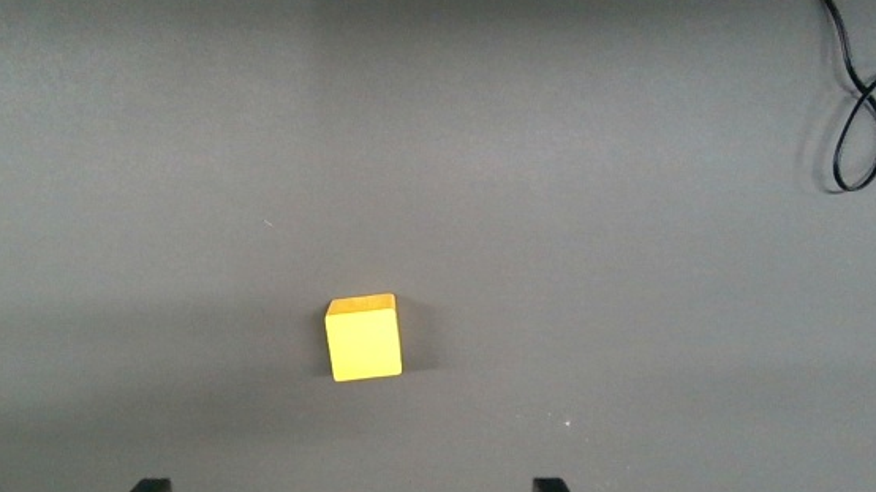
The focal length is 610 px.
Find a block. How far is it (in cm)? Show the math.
Pixel: (364, 337)
Endpoints: (359, 298), (368, 376)
Span in pixels = √((368 - 359)² + (376 - 298)²) = 79 px
Physical span ≈ 5.8 cm
Distance from the camera = focal length × physical span / span in pixels = 610 × 5.8 / 79 = 44.8 cm
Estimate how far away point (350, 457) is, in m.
0.511
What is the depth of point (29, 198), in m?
0.468
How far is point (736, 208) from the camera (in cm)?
46.6
